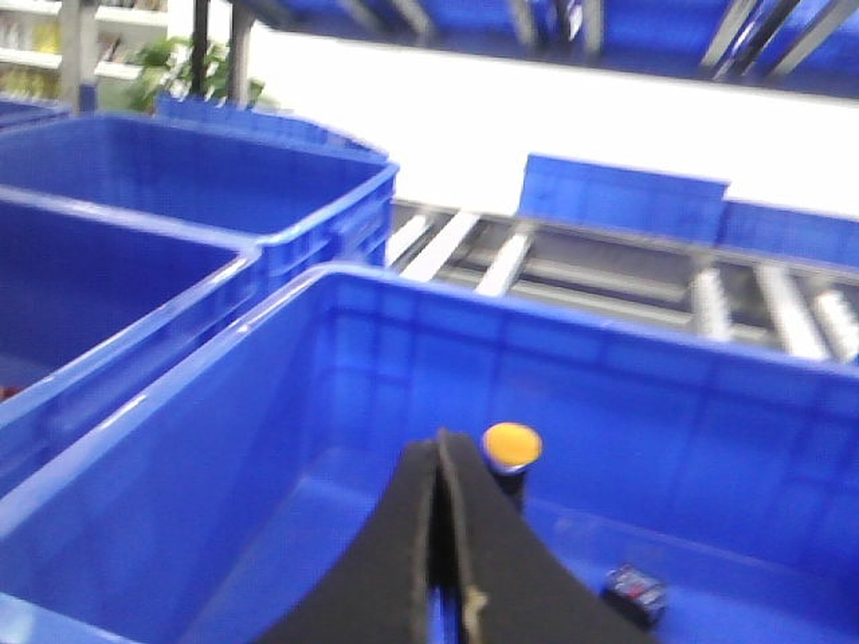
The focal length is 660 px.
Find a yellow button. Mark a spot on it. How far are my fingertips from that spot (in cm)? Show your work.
Where the fingertips would meet: pixel (438, 486), depth ≈ 11.7 cm
Yellow button: pixel (512, 443), depth ≈ 42.5 cm
Forward = object depth - fingertip depth = 42.5 - 11.7 = 30.8 cm
Right of the fingertips ≈ 4.9 cm
Down from the fingertips ≈ 5.5 cm
Straight-line distance = √(forward² + right² + down²) = √(30.8² + 4.9² + 5.5²) = 31.7 cm
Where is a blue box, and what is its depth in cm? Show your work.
Pixel: (565, 191)
Edge pixels: (523, 184), (721, 214)
Apparent size = √((721 - 523)² + (214 - 184)²) = 200 px
True size ≈ 32.3 cm
Distance = focal length · true size / apparent size = 660 · 32.3 / 200 = 106.6 cm
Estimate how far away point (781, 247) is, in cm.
117.7
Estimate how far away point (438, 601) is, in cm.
10.0
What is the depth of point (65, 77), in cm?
138.4
